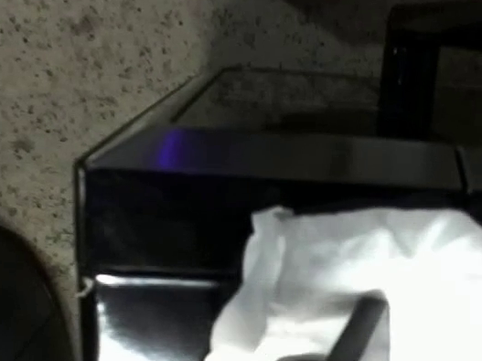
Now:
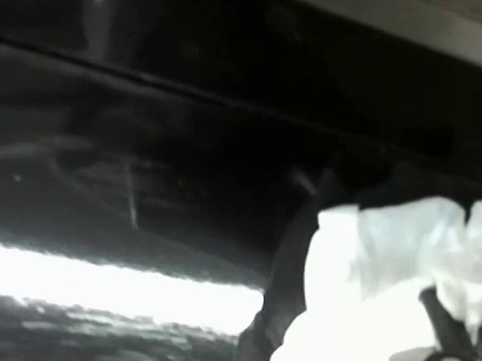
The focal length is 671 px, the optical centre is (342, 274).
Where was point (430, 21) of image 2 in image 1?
out of view
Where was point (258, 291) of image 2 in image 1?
out of view
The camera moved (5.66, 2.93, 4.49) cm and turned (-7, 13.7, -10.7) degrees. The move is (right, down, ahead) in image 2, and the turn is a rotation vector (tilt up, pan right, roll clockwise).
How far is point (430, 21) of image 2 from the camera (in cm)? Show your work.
Match in image 1: out of view, so can't triangulate
Estimated depth ≈ 15.2 cm
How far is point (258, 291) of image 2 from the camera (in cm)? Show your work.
Match in image 1: out of view, so can't triangulate
Estimated depth ≈ 16.7 cm
